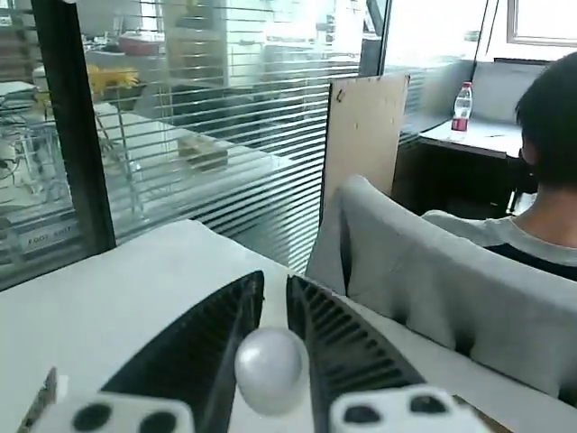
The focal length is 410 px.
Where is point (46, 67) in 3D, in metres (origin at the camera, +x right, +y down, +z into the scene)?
(-0.387, -0.231, 0.629)

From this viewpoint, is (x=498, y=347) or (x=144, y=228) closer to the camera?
(x=498, y=347)

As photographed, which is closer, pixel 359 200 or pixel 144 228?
pixel 359 200

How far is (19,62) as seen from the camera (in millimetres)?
605

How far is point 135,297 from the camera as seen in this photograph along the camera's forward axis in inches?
24.75

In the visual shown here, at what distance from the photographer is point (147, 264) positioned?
707 mm

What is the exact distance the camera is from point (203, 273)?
0.692 m

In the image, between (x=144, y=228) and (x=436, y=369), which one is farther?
(x=144, y=228)

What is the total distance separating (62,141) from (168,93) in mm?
217

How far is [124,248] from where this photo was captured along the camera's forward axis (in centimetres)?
75.5

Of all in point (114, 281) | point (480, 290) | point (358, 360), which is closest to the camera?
point (358, 360)

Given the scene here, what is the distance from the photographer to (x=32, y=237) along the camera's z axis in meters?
0.708

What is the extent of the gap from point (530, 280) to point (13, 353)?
2.040 feet

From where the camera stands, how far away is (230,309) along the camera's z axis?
106 mm

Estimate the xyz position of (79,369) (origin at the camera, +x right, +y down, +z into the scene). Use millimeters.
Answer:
(-266, 187, 499)

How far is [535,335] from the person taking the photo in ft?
1.490

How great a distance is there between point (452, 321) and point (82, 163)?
2.127 ft

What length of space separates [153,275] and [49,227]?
0.217 meters

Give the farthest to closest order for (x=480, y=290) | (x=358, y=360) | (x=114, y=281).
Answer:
1. (x=114, y=281)
2. (x=480, y=290)
3. (x=358, y=360)

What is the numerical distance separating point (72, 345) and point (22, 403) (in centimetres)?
9.2

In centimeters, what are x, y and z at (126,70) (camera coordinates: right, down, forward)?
(-30.5, -26.1, 73.1)

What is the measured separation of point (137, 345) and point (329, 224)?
316mm

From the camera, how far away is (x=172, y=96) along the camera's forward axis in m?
0.814
